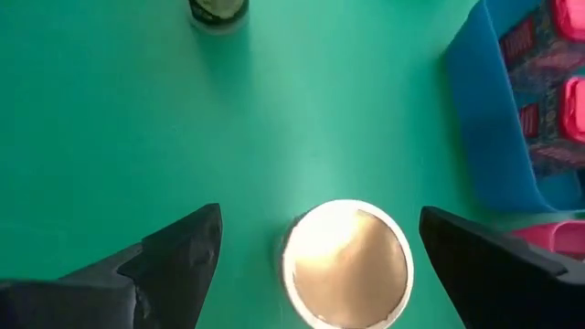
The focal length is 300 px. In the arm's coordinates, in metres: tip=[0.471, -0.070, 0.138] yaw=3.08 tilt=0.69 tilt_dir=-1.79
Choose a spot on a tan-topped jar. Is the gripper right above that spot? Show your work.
Tan-topped jar: at (345, 263)
Spot straight below the gripper: (312, 225)
Offset right in the image ≈ 0.015 m
Offset up in the image ≈ -0.016 m
Image right, in the arm's axes = (cos(yaw), sin(yaw)) = (cos(3.08), sin(3.08)) = (-0.998, 0.062)
Image up, in the arm's axes = (-sin(yaw), cos(yaw)) = (-0.062, -0.998)
Move = offset right * image right + offset up * image up = 0.015 * (-0.998, 0.062) + (-0.016) * (-0.062, -0.998) = (-0.014, 0.017) m
Goal = tip + move = (0.471, -0.070) + (-0.014, 0.017) = (0.457, -0.053) m
Length of the move = sqrt((-0.014)^2 + 0.017^2) = 0.022 m
Lined up (within 0.02 m)? 0.022 >= 0.02, so no
